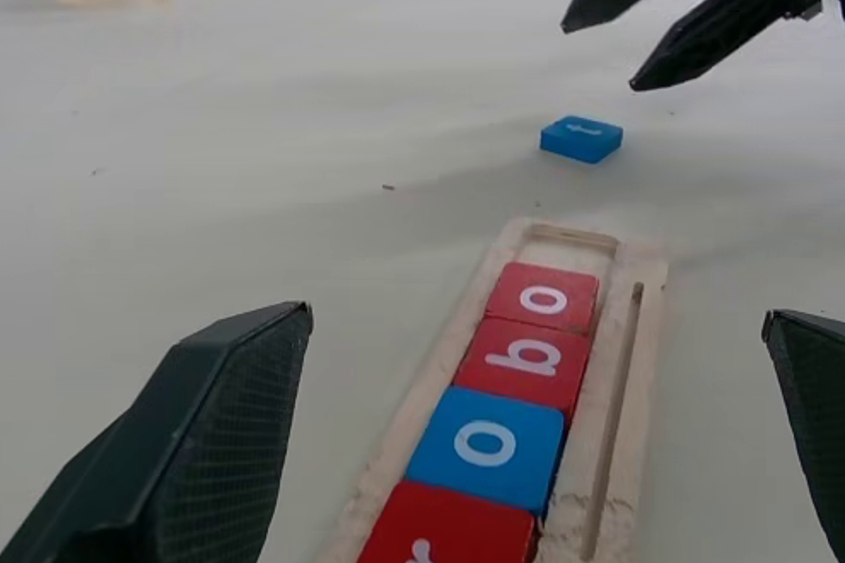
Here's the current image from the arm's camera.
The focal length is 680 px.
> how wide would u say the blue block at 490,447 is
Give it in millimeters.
29
